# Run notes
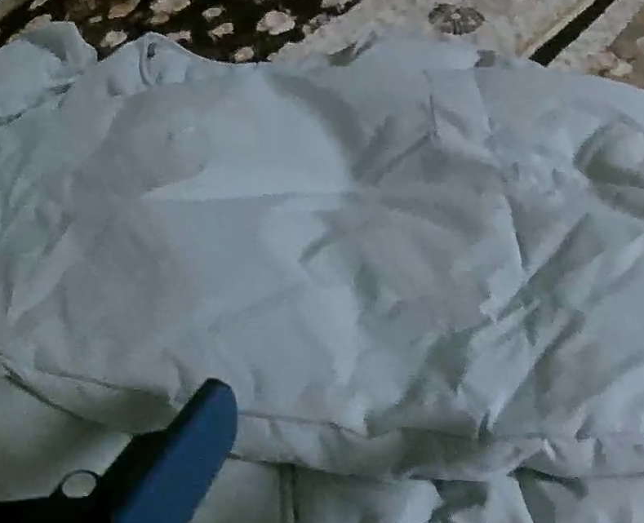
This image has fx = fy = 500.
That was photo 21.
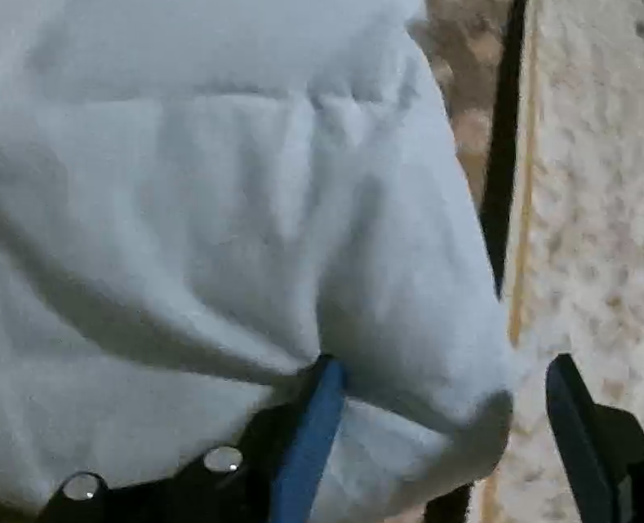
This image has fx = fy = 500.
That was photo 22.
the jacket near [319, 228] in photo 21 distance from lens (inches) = 7.3
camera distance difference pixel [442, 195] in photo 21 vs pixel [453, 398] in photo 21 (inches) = 1.8
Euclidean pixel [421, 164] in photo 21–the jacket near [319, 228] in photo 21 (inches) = 2.0
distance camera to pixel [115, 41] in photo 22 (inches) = 4.7
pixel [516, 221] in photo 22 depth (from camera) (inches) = 9.6
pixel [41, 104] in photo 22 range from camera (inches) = 4.5
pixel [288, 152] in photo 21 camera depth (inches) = 8.2
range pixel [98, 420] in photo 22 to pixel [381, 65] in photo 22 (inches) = 4.6
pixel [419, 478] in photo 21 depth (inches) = 5.7
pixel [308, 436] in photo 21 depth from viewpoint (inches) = 5.8
